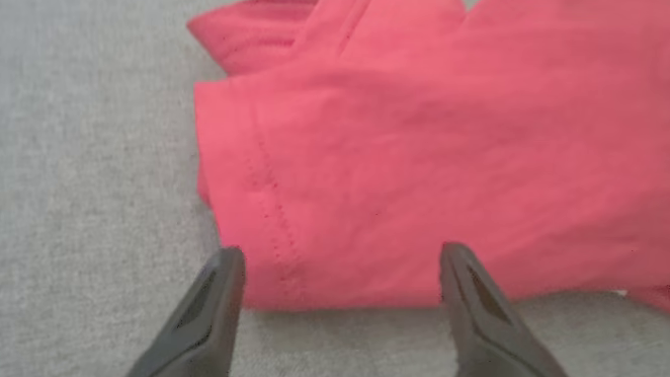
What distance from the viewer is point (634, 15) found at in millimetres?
191

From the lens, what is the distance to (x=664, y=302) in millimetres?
167

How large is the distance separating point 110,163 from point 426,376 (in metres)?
0.119

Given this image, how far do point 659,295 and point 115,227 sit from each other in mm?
181

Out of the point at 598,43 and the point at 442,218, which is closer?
the point at 442,218

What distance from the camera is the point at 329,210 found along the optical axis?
5.27 inches

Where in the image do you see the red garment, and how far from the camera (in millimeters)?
[552,136], 151 millimeters

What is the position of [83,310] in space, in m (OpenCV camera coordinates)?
(-0.067, 0.032, 0.129)

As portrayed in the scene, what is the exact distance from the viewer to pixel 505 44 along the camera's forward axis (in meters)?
0.164

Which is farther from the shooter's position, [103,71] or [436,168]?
[103,71]

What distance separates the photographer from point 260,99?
0.490 ft

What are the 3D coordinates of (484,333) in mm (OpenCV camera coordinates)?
(24, 24, 79)

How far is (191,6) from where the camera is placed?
232 mm

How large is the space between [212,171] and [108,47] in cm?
10.2

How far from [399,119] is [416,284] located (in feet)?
0.159

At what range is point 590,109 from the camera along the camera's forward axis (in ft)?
0.513

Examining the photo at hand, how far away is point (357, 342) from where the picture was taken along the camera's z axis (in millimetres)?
141
